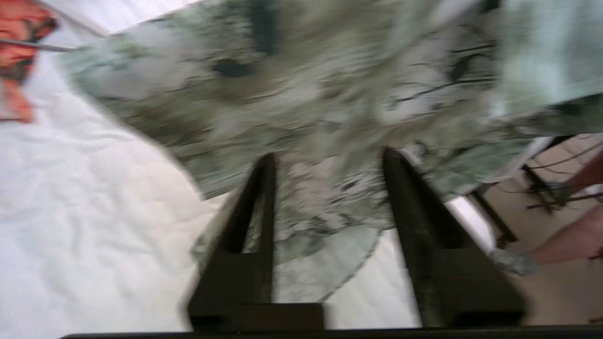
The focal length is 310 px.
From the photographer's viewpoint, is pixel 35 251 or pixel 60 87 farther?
pixel 60 87

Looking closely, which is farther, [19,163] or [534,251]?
[534,251]

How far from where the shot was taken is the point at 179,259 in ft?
1.633

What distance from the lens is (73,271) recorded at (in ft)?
1.442

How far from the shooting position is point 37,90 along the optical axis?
1.762 ft

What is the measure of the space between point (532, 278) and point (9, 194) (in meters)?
1.999

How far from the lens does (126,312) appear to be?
440 mm

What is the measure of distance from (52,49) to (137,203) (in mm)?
359

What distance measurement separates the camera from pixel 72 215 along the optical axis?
471mm

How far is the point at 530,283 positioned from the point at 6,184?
1986mm

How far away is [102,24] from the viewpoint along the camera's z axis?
640 millimetres

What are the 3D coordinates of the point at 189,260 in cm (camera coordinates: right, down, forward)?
(-18.5, 14.3, 50.1)

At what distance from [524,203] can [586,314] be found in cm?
59.4

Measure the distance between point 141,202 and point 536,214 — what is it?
6.640 feet

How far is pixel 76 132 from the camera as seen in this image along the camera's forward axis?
1.737 ft

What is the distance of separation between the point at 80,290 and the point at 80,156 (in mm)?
221

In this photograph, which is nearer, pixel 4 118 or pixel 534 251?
pixel 4 118

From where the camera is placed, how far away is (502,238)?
1521 millimetres

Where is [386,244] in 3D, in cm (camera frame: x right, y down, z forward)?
(17.8, 14.8, 63.9)

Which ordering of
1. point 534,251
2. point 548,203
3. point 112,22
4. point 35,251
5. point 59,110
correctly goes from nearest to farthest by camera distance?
1. point 35,251
2. point 59,110
3. point 112,22
4. point 534,251
5. point 548,203

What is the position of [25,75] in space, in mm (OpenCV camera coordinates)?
(-490, -176, 537)

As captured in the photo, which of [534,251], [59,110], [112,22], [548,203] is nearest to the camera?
[59,110]

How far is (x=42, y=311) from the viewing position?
40.8 centimetres
